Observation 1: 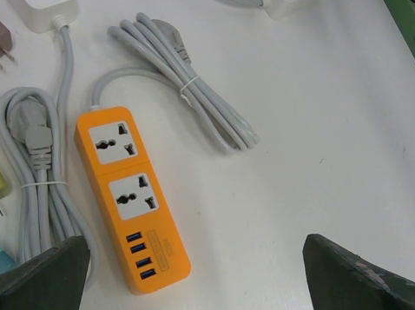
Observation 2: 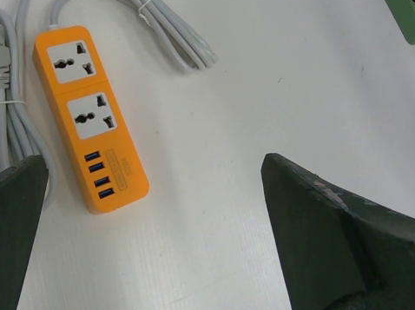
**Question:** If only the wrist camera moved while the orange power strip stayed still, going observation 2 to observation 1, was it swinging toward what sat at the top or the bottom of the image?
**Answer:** The top

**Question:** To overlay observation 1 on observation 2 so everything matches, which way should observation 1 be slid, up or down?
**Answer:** Up

